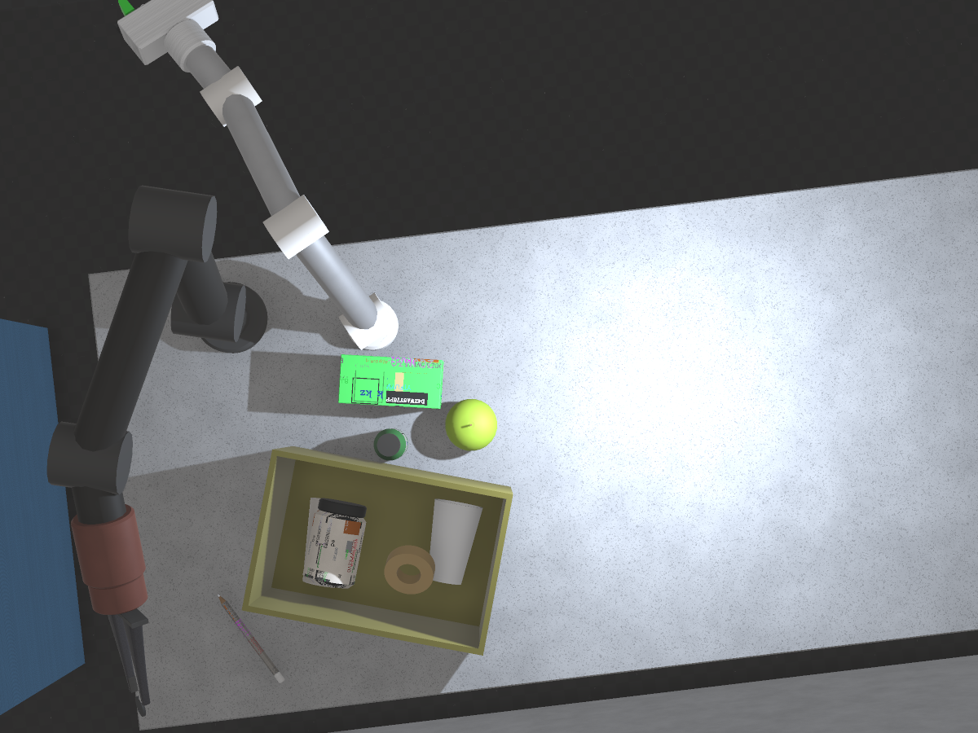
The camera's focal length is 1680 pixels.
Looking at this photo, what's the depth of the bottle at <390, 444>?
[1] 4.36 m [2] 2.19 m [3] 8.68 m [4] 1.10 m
2
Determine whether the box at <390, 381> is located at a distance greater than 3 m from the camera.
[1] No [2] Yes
1
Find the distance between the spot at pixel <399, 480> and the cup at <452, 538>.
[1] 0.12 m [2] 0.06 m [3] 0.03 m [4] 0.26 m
1
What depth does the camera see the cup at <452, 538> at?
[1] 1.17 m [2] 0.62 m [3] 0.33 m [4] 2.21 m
4
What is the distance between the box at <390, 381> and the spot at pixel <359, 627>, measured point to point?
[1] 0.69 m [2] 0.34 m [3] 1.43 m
2
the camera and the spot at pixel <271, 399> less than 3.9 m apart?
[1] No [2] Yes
2
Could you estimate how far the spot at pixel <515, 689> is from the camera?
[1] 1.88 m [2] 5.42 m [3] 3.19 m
3
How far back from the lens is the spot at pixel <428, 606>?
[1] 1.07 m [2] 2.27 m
2
